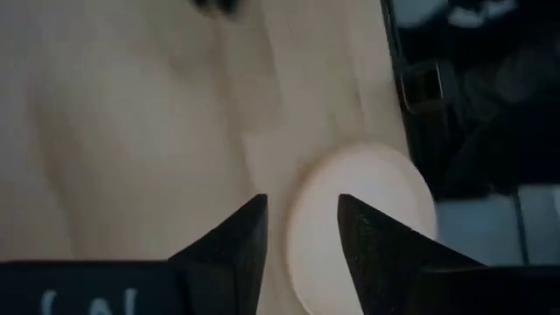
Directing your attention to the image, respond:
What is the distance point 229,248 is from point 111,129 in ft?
0.65

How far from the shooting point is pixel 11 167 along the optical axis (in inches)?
7.44

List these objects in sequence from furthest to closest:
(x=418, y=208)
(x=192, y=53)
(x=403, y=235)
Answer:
1. (x=418, y=208)
2. (x=192, y=53)
3. (x=403, y=235)

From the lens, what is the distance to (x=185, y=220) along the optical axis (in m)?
0.24

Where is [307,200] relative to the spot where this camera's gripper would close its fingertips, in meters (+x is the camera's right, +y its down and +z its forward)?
(0.016, 0.023, 0.184)

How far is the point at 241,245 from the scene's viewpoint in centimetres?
6.5

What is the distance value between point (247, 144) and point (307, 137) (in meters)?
0.07

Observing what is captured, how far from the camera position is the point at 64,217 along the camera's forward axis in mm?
200

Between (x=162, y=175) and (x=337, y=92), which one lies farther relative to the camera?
(x=337, y=92)

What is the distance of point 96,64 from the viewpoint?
0.704 feet

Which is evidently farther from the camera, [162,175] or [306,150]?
[306,150]

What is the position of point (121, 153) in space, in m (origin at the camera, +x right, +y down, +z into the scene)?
(-0.125, -0.005, 0.219)

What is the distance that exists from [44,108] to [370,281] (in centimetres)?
23.9

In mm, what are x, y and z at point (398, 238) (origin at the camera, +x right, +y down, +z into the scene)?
(28, 19, 69)

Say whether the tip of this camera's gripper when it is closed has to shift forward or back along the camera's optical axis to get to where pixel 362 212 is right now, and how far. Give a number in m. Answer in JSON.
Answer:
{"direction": "back", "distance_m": 0.024}

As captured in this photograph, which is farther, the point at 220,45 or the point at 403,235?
the point at 220,45

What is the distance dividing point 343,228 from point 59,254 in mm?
209

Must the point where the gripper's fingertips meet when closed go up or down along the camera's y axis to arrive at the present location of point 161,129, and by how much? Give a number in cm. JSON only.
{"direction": "up", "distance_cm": 4.5}

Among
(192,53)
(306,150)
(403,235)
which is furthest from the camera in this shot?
(306,150)

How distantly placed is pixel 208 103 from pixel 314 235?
16.8 cm

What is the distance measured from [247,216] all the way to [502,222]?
19.80 inches

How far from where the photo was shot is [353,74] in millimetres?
332

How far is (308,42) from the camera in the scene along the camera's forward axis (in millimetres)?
304

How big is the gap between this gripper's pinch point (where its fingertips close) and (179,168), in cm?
16.1

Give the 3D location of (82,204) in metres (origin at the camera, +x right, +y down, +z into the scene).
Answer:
(-0.146, 0.032, 0.206)

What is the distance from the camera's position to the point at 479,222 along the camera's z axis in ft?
1.34

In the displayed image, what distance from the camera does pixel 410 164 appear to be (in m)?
0.35
